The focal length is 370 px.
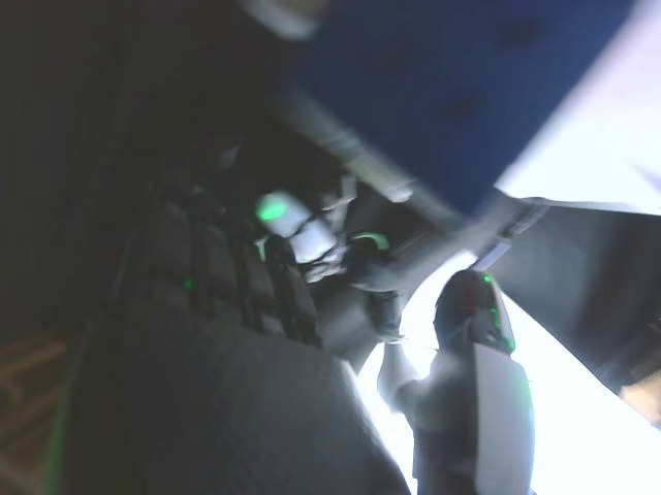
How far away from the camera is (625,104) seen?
15.4cm

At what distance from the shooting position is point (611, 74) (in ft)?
0.471
